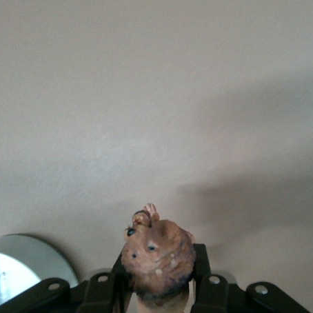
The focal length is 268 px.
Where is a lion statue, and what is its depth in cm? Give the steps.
Location: (156, 258)
Opposite edges: (123, 267), (193, 267)
Size in the image = 193 - 123 = 70 px
Physical size: about 3.1 cm
Depth = focal length * physical size / size in the image = 268 * 3.1 / 70 = 11.9 cm
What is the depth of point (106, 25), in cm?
21.7
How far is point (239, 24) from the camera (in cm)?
20.4
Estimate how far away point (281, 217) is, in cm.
21.8
